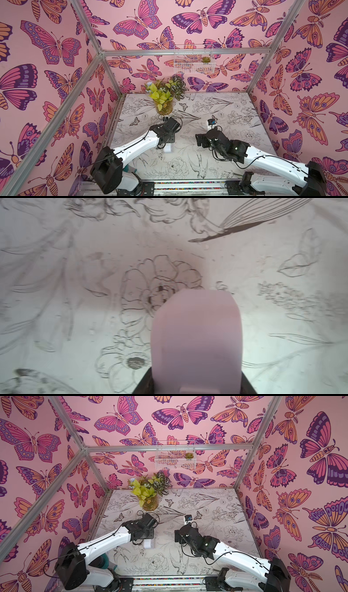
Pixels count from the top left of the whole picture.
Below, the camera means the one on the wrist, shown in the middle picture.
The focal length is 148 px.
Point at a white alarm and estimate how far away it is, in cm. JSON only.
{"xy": [197, 336], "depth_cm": 7.2}
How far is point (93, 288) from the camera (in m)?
0.185
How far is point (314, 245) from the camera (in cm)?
18.9
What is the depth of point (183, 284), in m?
0.186
